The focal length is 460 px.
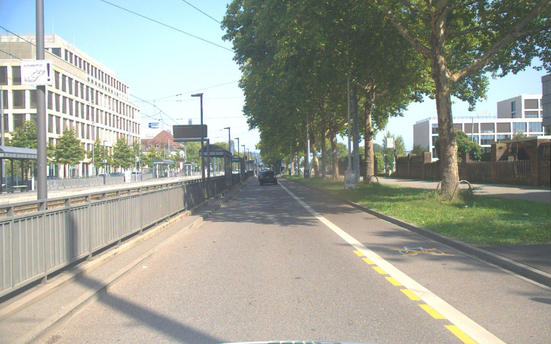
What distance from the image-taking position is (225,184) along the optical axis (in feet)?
99.3

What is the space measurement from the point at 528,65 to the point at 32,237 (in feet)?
76.2

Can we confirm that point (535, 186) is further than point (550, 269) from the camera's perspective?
Yes

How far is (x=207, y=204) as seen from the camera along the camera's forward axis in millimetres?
19273

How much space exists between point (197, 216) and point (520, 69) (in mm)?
18002

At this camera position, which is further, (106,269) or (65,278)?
(106,269)

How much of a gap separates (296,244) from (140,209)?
331cm

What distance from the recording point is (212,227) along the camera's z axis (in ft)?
42.3

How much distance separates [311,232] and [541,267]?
5.44m

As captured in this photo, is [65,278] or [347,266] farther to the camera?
[347,266]

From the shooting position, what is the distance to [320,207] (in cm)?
1882

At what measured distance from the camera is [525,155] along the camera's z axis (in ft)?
97.9

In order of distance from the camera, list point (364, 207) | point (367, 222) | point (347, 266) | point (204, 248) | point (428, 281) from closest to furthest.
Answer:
point (428, 281), point (347, 266), point (204, 248), point (367, 222), point (364, 207)

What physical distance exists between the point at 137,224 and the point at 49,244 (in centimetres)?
373

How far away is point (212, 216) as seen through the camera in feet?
54.4

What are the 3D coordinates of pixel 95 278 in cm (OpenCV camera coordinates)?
(-249, 140, 625)

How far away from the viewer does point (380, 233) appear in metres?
11.1

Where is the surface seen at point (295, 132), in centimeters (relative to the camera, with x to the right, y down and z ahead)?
(251, -575, 7531)

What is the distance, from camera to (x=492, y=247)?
8516 millimetres

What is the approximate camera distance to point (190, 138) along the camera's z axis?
23.0 metres

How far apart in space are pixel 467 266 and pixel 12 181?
32988mm

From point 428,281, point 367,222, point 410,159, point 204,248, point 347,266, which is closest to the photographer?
point 428,281

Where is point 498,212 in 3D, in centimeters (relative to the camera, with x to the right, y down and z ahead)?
(629, 118, 1334)
